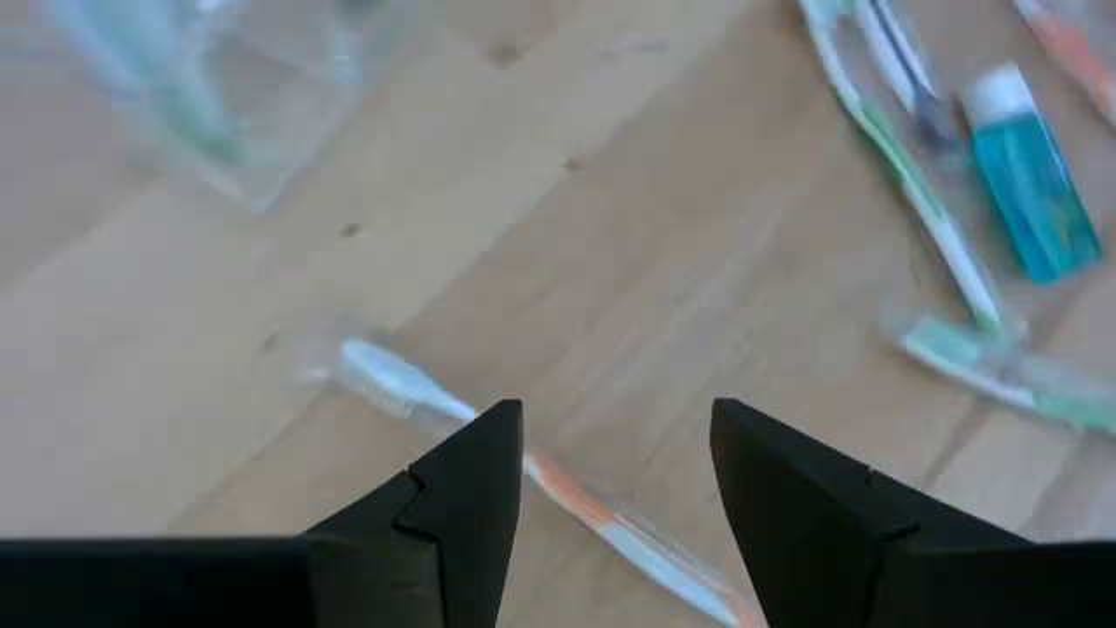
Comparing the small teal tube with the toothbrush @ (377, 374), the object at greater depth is the small teal tube.
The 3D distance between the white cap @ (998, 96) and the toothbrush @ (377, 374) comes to 274 mm.
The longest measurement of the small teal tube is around 89 mm.
